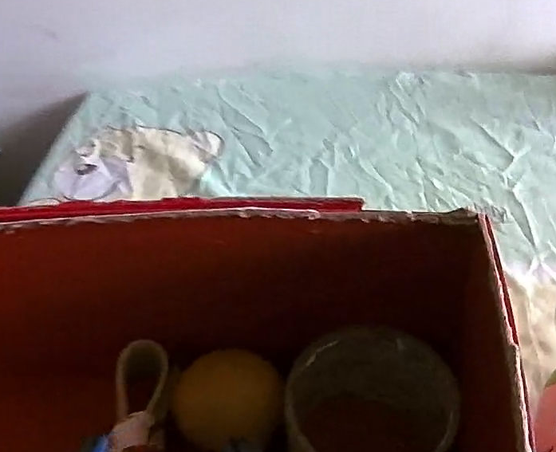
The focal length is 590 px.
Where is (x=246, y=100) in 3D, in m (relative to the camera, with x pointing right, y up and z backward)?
(-0.028, 0.118, -0.553)

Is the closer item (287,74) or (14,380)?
(14,380)

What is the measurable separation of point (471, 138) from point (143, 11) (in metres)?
0.324

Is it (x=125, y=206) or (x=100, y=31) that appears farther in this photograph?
(x=100, y=31)

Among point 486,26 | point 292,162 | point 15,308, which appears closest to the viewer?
point 15,308

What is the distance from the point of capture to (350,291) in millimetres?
256

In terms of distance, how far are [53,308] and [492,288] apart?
0.206 metres

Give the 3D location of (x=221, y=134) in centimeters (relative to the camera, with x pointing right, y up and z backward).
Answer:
(-4.8, 8.0, -51.3)

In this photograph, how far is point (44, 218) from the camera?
9.53 inches

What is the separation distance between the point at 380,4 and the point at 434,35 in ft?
0.207

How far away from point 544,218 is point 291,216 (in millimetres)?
259

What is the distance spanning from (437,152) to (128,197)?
25.1cm

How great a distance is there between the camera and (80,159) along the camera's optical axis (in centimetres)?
50.2

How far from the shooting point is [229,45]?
0.568 metres

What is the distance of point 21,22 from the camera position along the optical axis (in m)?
0.544

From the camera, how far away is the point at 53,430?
29.1 centimetres

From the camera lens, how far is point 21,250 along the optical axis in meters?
0.251

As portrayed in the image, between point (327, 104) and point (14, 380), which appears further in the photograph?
point (327, 104)

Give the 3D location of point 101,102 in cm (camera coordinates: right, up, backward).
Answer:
(-17.3, 12.8, -57.3)

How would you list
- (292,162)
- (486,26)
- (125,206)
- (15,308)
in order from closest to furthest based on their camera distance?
(125,206)
(15,308)
(292,162)
(486,26)

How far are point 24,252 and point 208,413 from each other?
0.111m

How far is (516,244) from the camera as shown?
1.270 ft

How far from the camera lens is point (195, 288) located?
26.2 cm
